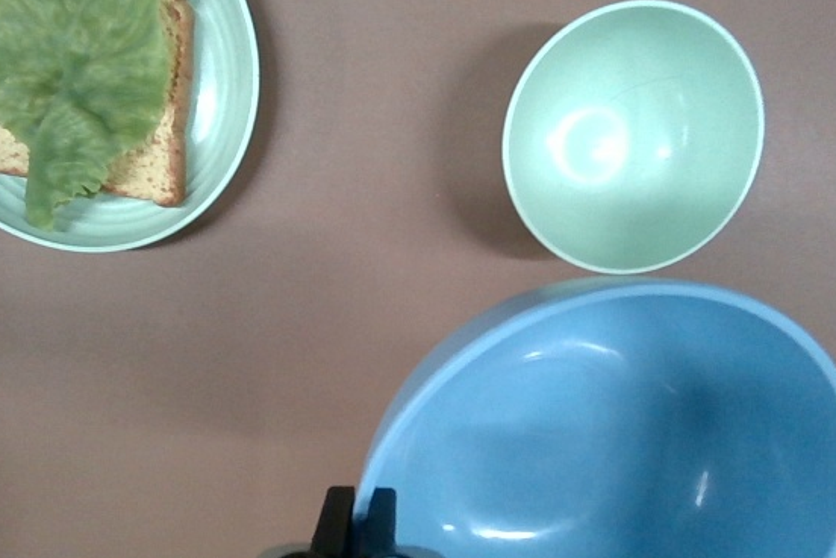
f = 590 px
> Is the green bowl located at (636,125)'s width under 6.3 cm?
No.
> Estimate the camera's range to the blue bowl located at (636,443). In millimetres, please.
195 mm.
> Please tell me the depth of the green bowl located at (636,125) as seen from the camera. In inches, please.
13.4 in.
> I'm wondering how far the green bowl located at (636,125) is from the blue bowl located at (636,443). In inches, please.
8.7 in.
